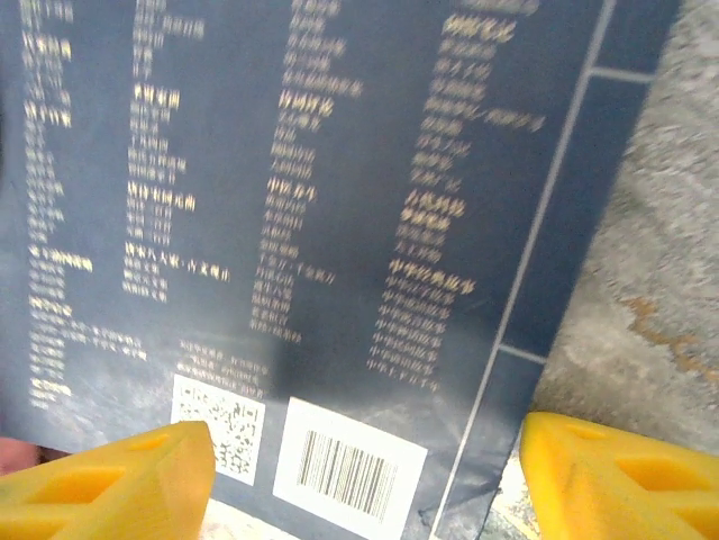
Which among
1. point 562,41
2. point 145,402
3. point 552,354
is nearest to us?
point 562,41

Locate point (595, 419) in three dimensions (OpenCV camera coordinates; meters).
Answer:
(0.048, 0.030, 0.088)

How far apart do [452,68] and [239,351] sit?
0.073 metres

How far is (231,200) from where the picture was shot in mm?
91

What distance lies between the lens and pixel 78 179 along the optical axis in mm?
99

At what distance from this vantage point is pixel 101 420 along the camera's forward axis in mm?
118

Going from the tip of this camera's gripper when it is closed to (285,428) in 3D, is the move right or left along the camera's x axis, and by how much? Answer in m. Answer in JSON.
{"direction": "left", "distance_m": 0.019}

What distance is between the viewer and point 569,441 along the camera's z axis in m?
0.075

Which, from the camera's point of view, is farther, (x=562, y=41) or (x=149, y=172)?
(x=149, y=172)

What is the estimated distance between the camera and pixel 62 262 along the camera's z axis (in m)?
0.107

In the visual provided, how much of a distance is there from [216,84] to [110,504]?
7.4 cm

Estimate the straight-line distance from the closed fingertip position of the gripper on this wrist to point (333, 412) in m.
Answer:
0.010

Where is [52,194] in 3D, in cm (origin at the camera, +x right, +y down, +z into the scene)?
(-7.3, -1.8, 10.2)

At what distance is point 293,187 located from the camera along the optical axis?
8.7cm

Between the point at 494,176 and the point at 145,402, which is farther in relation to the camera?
the point at 145,402

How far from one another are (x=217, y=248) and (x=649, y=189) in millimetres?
84

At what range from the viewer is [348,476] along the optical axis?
0.335ft

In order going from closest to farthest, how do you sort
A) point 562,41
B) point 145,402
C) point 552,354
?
1. point 562,41
2. point 552,354
3. point 145,402

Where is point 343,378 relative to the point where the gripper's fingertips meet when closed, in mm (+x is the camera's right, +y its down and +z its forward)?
(-5, -12, 2)

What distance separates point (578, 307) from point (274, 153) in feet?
0.218

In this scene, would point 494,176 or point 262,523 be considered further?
point 262,523

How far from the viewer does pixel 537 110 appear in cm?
7.1

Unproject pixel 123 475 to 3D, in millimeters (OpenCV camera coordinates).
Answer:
(-38, 33, 69)

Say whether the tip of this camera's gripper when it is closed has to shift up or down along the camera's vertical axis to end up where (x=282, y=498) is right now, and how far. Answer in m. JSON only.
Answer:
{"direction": "down", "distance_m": 0.022}

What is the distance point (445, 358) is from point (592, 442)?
0.029m

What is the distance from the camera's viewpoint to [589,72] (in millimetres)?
67
